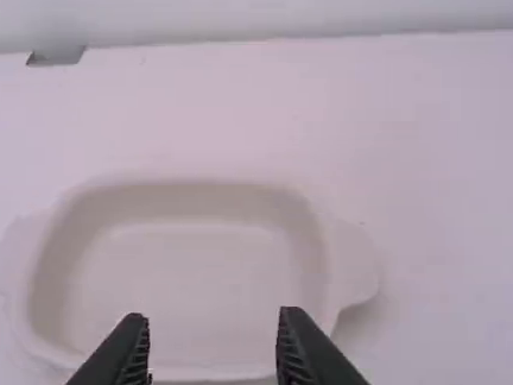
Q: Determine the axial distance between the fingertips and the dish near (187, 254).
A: Close to 20.5 centimeters.
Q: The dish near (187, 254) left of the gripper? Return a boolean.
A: True
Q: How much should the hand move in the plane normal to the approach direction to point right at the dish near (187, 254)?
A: Shift 2.0 centimeters left and 13.3 centimeters down.
